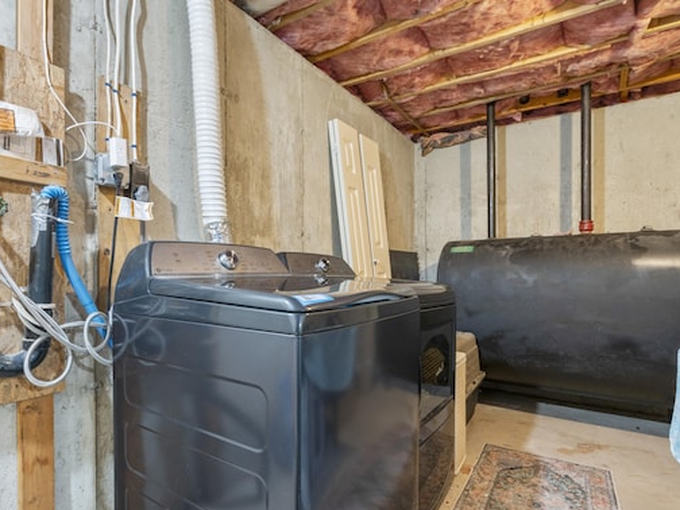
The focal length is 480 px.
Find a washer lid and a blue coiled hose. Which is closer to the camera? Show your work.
Washer lid: pixel (278, 292), depth: about 105.9 cm
Blue coiled hose: pixel (68, 247), depth: about 135.3 cm
Compare the depths: 105.9 < 135.3
Closer to the camera: washer lid
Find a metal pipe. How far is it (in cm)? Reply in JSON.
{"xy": [586, 161], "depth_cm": 329.6}
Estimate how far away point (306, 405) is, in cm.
97.1
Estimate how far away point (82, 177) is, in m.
1.480
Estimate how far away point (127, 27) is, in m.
1.602
